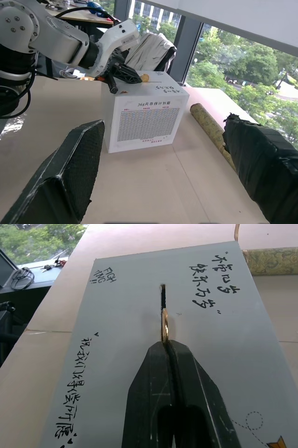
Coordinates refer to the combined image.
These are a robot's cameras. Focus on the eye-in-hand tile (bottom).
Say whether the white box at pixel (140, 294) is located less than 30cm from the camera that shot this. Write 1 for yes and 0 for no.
1
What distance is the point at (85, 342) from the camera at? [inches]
5.0in
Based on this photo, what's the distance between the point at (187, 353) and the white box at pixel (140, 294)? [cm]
7.8cm
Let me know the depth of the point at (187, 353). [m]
0.077m
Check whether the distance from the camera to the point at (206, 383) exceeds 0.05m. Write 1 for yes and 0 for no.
1
